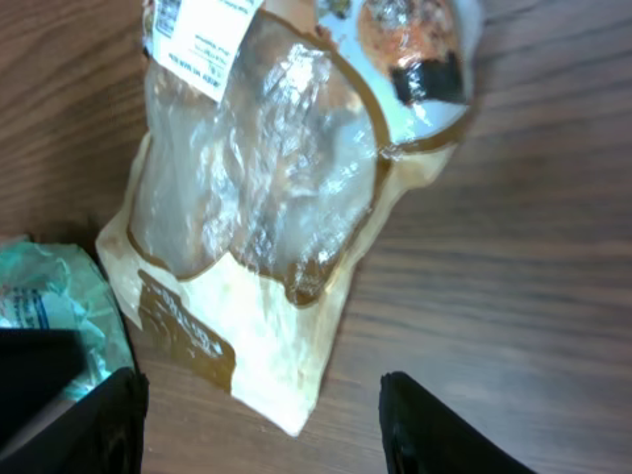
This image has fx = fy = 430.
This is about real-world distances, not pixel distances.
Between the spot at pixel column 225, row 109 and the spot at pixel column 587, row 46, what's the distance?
122 millimetres.
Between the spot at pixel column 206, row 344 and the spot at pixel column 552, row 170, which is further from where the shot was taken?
The spot at pixel column 206, row 344.
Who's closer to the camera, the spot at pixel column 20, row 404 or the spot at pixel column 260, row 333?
The spot at pixel column 20, row 404.
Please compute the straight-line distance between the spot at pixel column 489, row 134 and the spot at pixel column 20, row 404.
203 millimetres.
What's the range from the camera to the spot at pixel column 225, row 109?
162 millimetres.
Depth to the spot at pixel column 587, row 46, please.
142 millimetres.
